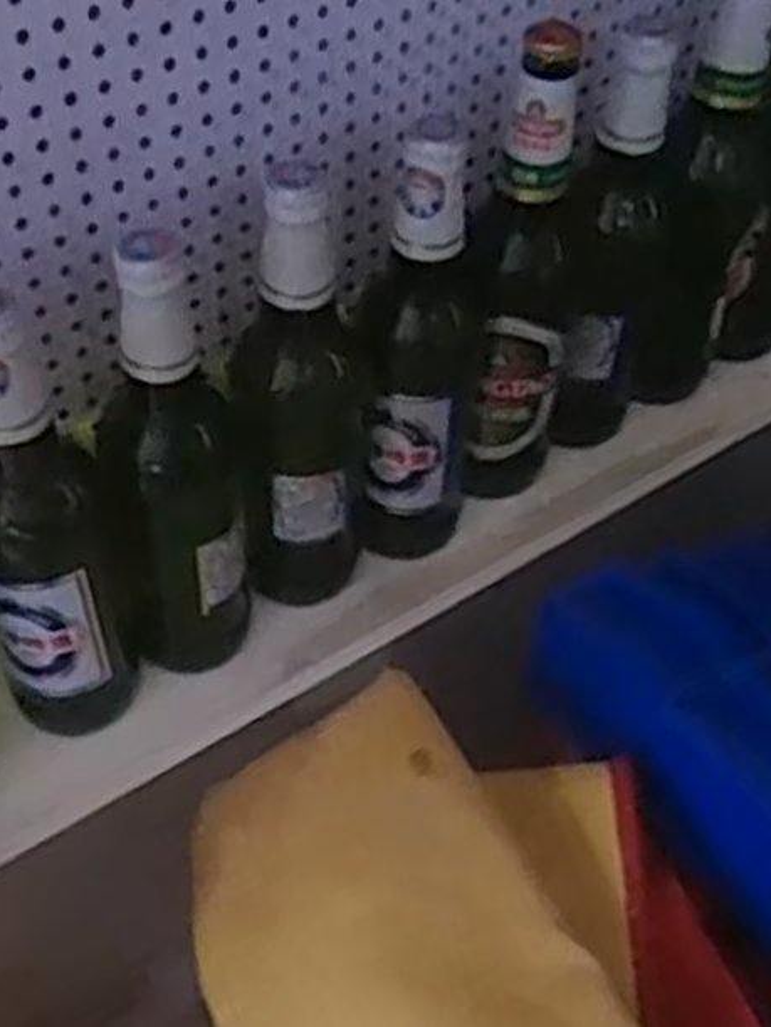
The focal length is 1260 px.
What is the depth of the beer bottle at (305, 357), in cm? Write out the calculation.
Endpoints: (272, 165), (327, 600)
True span ≈ 22.5 cm
Span in the image = sqrt((327 - 272)^2 + (600 - 165)^2) = 438 px
Distance = focal length * true span / span in the image = 1260 * 22.5 / 438 = 64.7 cm
